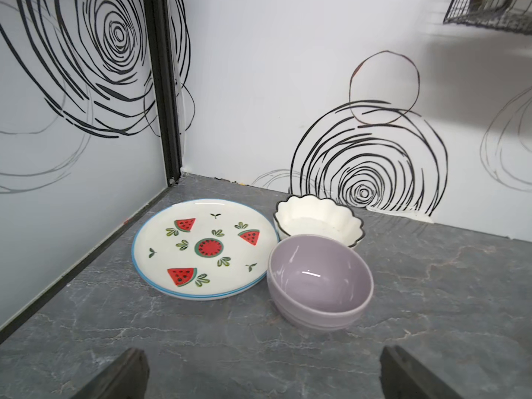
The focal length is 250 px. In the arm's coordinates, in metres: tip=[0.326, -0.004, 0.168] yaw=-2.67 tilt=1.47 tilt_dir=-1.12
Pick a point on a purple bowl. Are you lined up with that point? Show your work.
Purple bowl: at (319, 284)
Going straight down, the gripper lands: below the picture
Error right in the picture ≈ 0.089 m
Error up in the picture ≈ 0.164 m
Picture right, in the arm's axes = (cos(yaw), sin(yaw)) = (cos(-2.67), sin(-2.67)) = (-0.891, -0.454)
Picture up, in the arm's axes = (-sin(yaw), cos(yaw)) = (0.454, -0.891)
Move = error right × picture right + error up × picture up = 0.089 × (-0.891, -0.454) + 0.164 × (0.454, -0.891) = (-0.005, -0.187) m
Goal = tip + move = (0.326, -0.004) + (-0.005, -0.187) = (0.321, -0.191) m
Distance to move = √((-0.005)² + (-0.187)²) = 0.187 m
Lined up (within 0.02 m)? 0.187 ≥ 0.02, so no
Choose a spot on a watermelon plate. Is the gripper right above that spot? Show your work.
Watermelon plate: at (205, 249)
Going straight down, the gripper lands: below the picture
Error right in the picture ≈ -0.063 m
Error up in the picture ≈ 0.229 m
Picture right, in the arm's axes = (cos(yaw), sin(yaw)) = (cos(-2.67), sin(-2.67)) = (-0.891, -0.454)
Picture up, in the arm's axes = (-sin(yaw), cos(yaw)) = (0.454, -0.891)
Move = error right × picture right + error up × picture up = -0.063 × (-0.891, -0.454) + 0.229 × (0.454, -0.891) = (0.160, -0.175) m
Goal = tip + move = (0.326, -0.004) + (0.160, -0.175) = (0.486, -0.179) m
Distance to move = √(0.160² + (-0.175)²) = 0.237 m
Lined up (within 0.02 m)? 0.237 ≥ 0.02, so no
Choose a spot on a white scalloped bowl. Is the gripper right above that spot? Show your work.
White scalloped bowl: at (317, 219)
Going straight down, the gripper lands: below the picture
Error right in the picture ≈ 0.120 m
Error up in the picture ≈ 0.321 m
Picture right, in the arm's axes = (cos(yaw), sin(yaw)) = (cos(-2.67), sin(-2.67)) = (-0.891, -0.454)
Picture up, in the arm's axes = (-sin(yaw), cos(yaw)) = (0.454, -0.891)
Move = error right × picture right + error up × picture up = 0.120 × (-0.891, -0.454) + 0.321 × (0.454, -0.891) = (0.039, -0.340) m
Goal = tip + move = (0.326, -0.004) + (0.039, -0.340) = (0.365, -0.344) m
Distance to move = √(0.039² + (-0.340)²) = 0.342 m
Lined up (within 0.02 m)? 0.342 ≥ 0.02, so no
